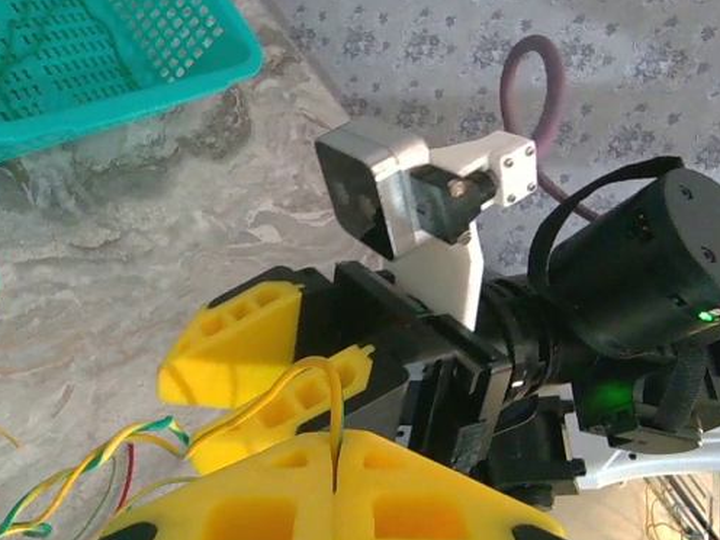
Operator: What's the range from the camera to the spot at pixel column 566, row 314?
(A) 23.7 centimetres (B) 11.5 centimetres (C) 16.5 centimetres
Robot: (A) 23.7 centimetres
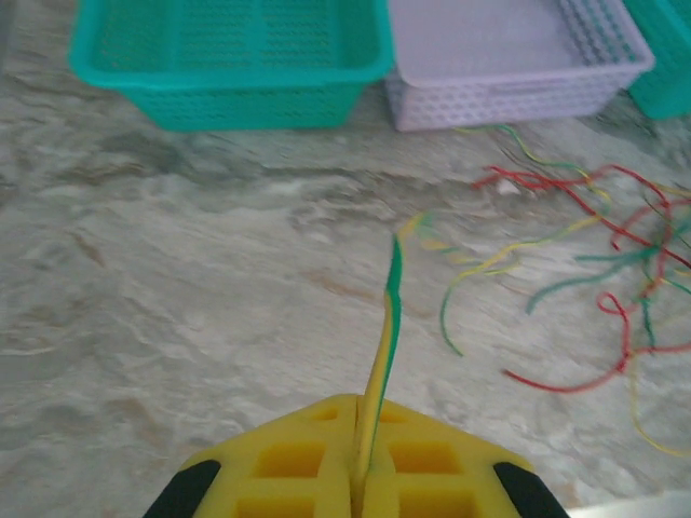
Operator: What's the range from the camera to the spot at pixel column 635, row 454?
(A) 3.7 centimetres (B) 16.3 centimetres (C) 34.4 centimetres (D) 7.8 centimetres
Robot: (C) 34.4 centimetres
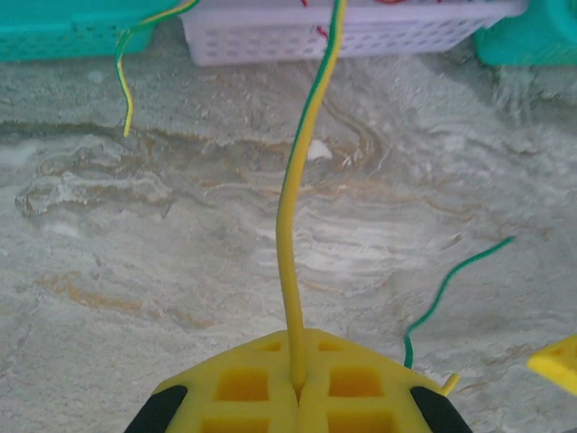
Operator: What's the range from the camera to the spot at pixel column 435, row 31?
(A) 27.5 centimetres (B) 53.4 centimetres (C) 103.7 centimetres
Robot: (A) 27.5 centimetres
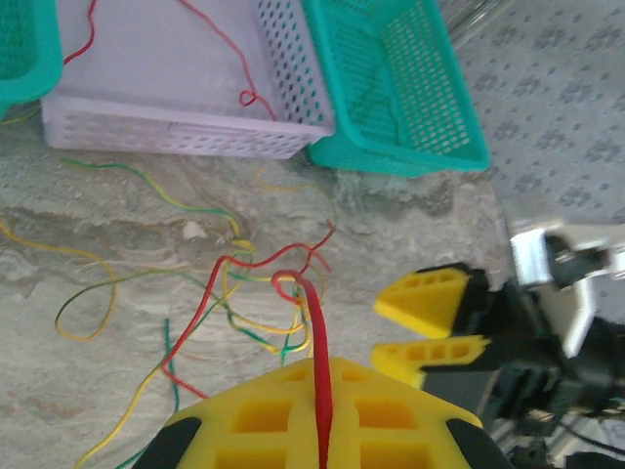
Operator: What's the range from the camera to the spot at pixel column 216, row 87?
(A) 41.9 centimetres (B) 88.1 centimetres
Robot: (A) 41.9 centimetres
